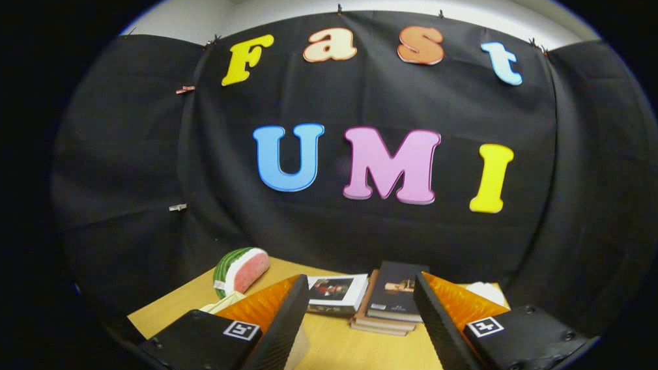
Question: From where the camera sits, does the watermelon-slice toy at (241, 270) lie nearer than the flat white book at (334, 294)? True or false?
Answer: False

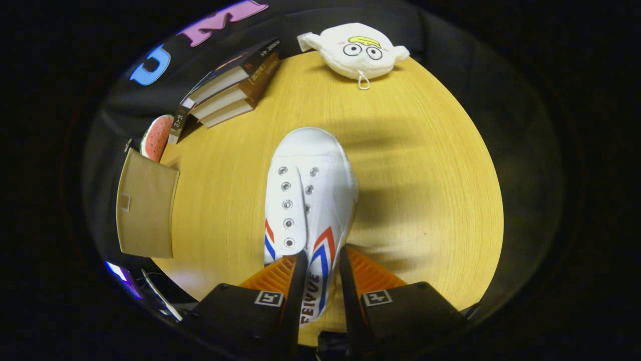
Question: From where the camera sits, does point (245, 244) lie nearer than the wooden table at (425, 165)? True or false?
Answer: False

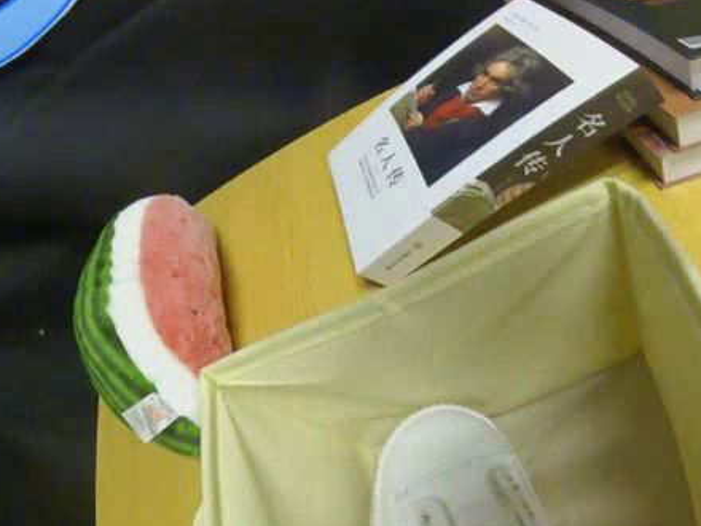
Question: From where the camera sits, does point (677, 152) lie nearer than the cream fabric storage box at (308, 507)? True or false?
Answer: False

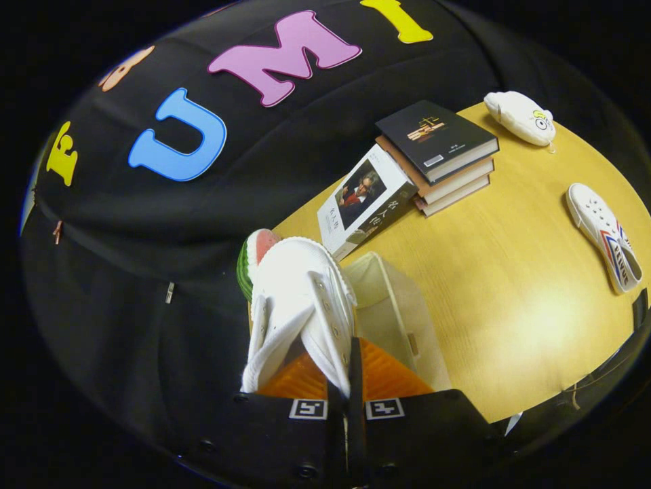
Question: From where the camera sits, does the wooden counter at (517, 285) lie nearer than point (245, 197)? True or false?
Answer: True

